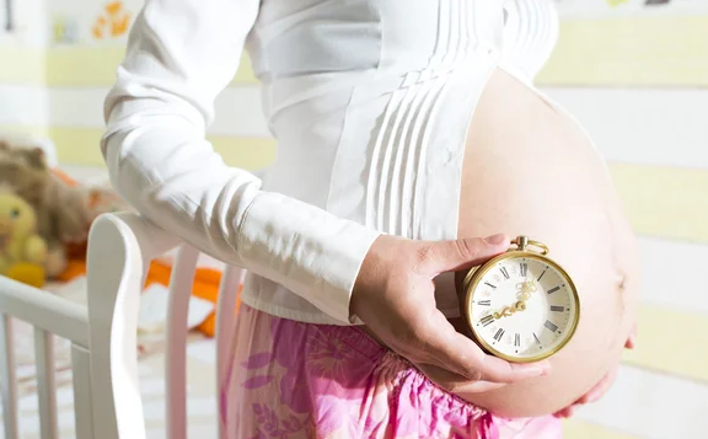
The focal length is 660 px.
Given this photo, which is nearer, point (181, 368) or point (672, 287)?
point (181, 368)

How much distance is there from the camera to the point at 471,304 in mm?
471

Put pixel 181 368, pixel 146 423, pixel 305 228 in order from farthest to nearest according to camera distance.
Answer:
pixel 146 423 → pixel 181 368 → pixel 305 228

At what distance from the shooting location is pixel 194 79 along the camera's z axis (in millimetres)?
533

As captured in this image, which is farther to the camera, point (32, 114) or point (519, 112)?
point (32, 114)

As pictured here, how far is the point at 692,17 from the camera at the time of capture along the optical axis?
1116 millimetres

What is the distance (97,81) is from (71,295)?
859 millimetres

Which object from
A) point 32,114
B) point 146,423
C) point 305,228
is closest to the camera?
point 305,228

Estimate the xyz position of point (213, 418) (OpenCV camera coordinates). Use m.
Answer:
(-0.25, 0.36, 1.17)

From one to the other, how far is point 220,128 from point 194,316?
650 mm

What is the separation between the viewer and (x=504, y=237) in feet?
1.54

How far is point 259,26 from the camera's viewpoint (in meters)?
0.61

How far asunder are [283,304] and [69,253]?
5.28 ft

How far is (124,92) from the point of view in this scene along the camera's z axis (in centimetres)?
52

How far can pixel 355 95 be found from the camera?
573mm

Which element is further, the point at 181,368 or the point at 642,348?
the point at 642,348

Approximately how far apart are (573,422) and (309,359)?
0.94 metres

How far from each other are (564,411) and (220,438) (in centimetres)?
41

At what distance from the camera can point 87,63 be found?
2.26 metres

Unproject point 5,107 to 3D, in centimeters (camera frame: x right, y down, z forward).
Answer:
(-120, -39, 228)

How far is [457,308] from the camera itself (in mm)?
515

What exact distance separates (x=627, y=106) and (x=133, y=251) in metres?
0.97

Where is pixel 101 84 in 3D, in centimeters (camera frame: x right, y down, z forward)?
(-86, -46, 224)
